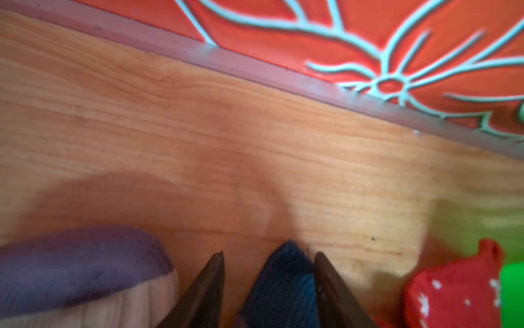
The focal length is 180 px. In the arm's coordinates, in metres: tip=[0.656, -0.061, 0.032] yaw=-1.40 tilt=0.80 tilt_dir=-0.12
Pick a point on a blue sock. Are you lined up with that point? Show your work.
Blue sock: pixel (283, 284)
Where the gripper would land if it went straight down: (261, 260)
Error right in the image ≈ 0.011 m
Error up in the image ≈ -0.010 m
Image right, in the arm's axes = (cos(yaw), sin(yaw)) = (cos(-1.40), sin(-1.40)) = (0.170, -0.985)
Image up, in the arm's axes = (-sin(yaw), cos(yaw)) = (0.985, 0.170)
Move = error right * image right + error up * image up = 0.011 * (0.170, -0.985) + (-0.010) * (0.985, 0.170) = (-0.008, -0.013) m
New position = tip + move = (0.656, -0.061) + (-0.008, -0.013) = (0.648, -0.074) m
Length of the move = sqrt((-0.008)^2 + (-0.013)^2) = 0.015 m
Lined up (within 0.02 m)? 0.015 < 0.02, so yes
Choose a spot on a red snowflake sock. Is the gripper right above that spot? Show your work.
Red snowflake sock: pixel (454, 289)
Where the gripper would land if it went straight down: (261, 260)
Error right in the image ≈ 0.122 m
Error up in the image ≈ -0.021 m
Image right, in the arm's axes = (cos(yaw), sin(yaw)) = (cos(-1.40), sin(-1.40)) = (0.170, -0.985)
Image up, in the arm's axes = (-sin(yaw), cos(yaw)) = (0.985, 0.170)
Move = error right * image right + error up * image up = 0.122 * (0.170, -0.985) + (-0.021) * (0.985, 0.170) = (0.000, -0.124) m
New position = tip + move = (0.656, -0.061) + (0.000, -0.124) = (0.656, -0.185) m
Length of the move = sqrt(0.000^2 + (-0.124)^2) = 0.124 m
Lined up (within 0.02 m)? 0.124 >= 0.02, so no
